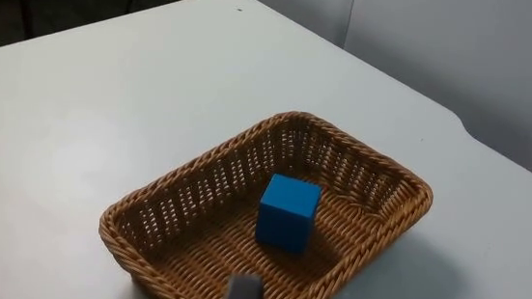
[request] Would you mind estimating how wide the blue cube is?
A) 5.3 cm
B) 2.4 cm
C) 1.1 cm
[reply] A
